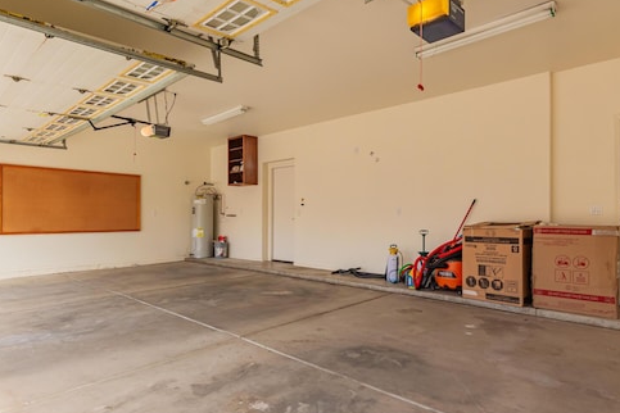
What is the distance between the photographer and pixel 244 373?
2618 millimetres

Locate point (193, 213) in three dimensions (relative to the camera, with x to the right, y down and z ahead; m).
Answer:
(-3.05, 0.19, 9.37)

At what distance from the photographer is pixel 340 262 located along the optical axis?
22.8ft

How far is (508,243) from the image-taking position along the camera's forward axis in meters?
4.34

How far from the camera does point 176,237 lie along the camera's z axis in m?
9.20

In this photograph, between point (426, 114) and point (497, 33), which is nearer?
point (497, 33)

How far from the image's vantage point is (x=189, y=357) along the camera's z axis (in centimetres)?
293

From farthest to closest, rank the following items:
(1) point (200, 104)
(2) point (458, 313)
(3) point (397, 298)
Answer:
(1) point (200, 104) → (3) point (397, 298) → (2) point (458, 313)

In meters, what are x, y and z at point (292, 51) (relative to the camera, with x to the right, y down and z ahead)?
(-0.21, -1.70, 4.05)

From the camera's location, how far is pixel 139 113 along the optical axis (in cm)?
648

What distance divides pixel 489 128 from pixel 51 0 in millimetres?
5222

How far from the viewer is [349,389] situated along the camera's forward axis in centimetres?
240

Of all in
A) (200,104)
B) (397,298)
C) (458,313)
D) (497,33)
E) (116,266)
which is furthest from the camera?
(116,266)

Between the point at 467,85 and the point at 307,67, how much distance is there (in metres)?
2.39

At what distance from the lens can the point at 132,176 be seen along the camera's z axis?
8412 millimetres

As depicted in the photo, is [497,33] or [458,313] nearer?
[497,33]

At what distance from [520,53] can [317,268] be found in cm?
484

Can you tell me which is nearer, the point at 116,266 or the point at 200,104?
the point at 200,104

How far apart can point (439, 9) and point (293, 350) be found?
108 inches

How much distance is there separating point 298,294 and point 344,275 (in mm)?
1385

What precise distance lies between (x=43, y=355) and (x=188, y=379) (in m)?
1.42

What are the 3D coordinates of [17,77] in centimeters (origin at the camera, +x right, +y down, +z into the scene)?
(-285, -125, 347)

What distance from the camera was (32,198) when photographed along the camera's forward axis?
6.98m
